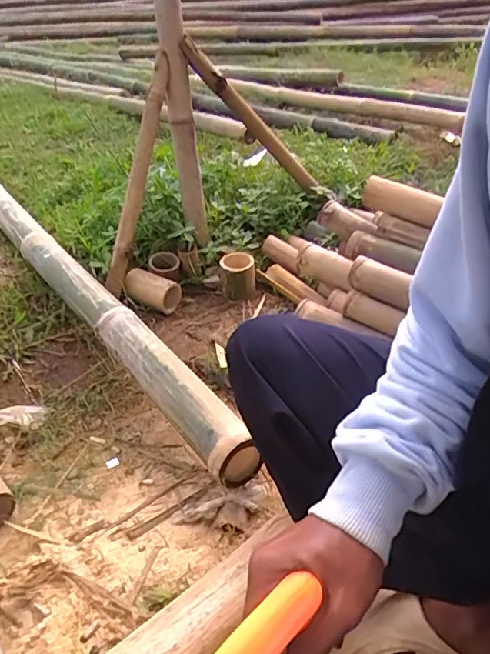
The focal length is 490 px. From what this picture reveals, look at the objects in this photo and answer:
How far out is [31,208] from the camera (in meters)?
1.365

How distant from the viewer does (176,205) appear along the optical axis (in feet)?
4.087

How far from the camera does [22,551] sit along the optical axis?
685mm

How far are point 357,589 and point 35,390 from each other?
2.685 ft

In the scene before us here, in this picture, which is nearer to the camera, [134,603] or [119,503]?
[134,603]

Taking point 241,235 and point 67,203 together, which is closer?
point 241,235

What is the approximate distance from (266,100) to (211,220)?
104.5 centimetres

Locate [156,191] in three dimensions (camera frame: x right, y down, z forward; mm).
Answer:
(-219, -334, 1207)

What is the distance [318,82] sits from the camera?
7.102 ft

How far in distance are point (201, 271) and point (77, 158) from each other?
0.780 metres

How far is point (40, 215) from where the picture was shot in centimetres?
133.4

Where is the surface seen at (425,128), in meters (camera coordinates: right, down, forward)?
(0.690, -0.762, 1.863)

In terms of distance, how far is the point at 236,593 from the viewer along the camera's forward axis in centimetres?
48.0

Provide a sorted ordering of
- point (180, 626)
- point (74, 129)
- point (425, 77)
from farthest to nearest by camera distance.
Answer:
1. point (425, 77)
2. point (74, 129)
3. point (180, 626)

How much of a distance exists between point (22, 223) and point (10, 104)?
1.386 meters

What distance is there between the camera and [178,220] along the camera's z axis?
1.241 meters

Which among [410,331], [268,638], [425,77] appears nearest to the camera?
[268,638]

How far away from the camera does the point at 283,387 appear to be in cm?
48.6

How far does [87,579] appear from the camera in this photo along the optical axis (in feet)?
2.105

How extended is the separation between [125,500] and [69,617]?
0.178 metres

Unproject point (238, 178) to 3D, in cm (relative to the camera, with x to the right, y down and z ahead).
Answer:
(-1.9, -42.2, 138.8)

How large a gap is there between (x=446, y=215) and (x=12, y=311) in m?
1.017

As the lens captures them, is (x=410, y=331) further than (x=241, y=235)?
No
